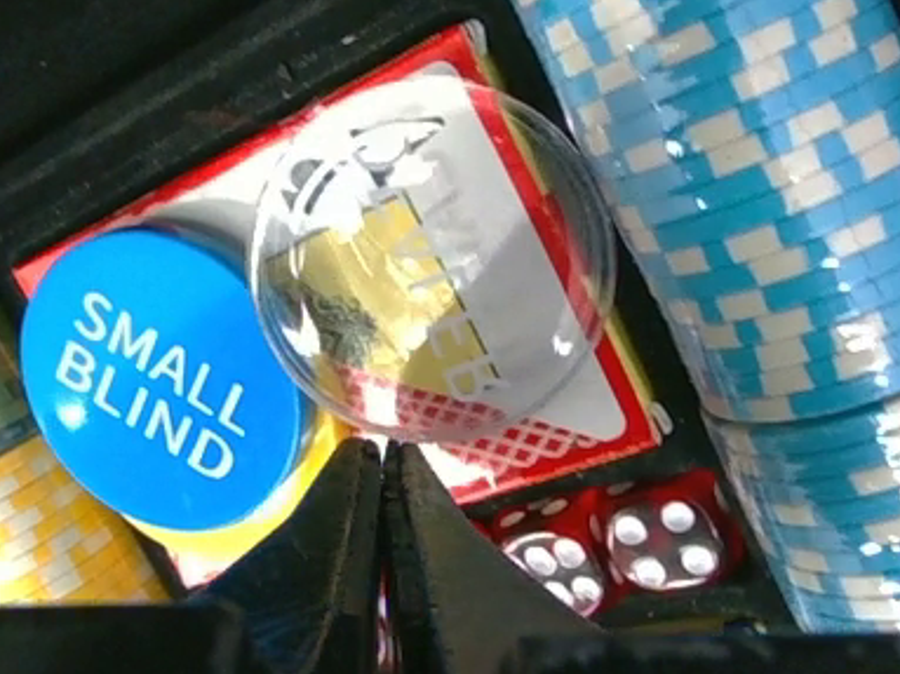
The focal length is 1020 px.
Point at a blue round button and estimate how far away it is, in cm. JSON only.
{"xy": [165, 398], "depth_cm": 15.7}
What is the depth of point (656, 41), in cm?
11.0
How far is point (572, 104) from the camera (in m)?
0.12
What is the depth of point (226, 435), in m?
0.15
